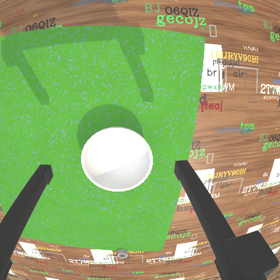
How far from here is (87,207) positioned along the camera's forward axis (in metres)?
0.268

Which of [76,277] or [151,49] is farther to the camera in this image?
[76,277]

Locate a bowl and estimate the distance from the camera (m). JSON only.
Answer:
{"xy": [116, 159], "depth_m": 0.236}

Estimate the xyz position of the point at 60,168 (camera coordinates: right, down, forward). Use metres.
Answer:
(-0.113, 0.041, 0.240)

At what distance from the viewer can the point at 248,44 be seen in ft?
0.642

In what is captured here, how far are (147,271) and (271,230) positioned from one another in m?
0.334

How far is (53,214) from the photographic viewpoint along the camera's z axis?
0.890 feet

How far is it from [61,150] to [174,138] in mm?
152

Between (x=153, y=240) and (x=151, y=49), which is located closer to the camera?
(x=151, y=49)

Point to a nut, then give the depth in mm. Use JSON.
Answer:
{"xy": [122, 254], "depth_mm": 305}

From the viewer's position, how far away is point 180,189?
26.7 cm

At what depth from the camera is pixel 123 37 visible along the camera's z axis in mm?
186

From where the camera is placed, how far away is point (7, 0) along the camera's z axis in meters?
0.146

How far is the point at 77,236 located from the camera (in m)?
0.294

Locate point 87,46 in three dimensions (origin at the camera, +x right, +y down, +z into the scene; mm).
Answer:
(-59, -109, 186)

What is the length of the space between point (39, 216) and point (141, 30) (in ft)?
1.088

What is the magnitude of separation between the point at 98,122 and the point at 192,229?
259 mm

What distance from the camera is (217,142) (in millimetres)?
243
